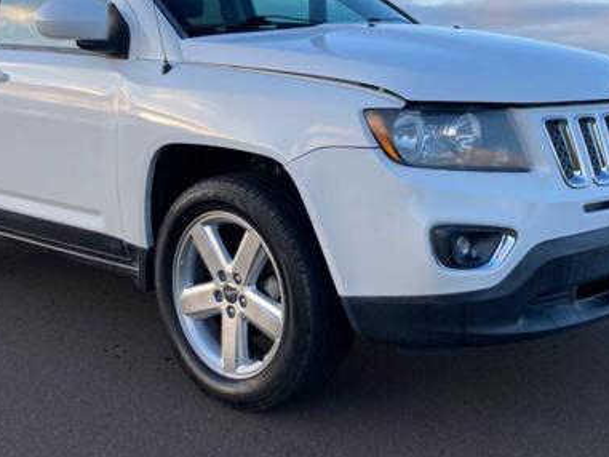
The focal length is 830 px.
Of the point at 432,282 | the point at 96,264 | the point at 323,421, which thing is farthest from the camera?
the point at 96,264

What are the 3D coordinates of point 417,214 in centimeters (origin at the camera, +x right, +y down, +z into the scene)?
(35, -4, 256)

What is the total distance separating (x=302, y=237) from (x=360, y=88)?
1.78ft

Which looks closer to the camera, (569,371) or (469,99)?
(469,99)

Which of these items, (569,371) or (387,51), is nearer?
(387,51)

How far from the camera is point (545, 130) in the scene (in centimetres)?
273

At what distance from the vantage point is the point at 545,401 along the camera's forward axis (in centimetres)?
326

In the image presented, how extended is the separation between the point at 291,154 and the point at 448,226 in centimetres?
58

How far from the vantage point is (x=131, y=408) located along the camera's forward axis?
320 centimetres

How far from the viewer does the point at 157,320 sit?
4.21m

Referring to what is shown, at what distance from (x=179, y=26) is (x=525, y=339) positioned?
5.89 ft

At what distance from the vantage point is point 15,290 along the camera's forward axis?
4762 millimetres

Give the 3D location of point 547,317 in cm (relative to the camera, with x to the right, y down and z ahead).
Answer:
(79, 28, 274)

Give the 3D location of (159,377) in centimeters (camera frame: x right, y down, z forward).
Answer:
(-61, 62, 350)

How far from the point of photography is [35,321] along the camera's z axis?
13.8ft

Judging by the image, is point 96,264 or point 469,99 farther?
point 96,264

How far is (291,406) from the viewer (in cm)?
317

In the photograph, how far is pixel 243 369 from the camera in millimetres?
3141

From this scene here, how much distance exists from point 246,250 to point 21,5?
74.6 inches

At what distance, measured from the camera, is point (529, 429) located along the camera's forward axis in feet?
9.98

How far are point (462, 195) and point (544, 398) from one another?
3.72 feet

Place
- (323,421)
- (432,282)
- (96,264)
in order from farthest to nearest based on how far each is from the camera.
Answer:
(96,264) → (323,421) → (432,282)

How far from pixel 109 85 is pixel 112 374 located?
121 centimetres
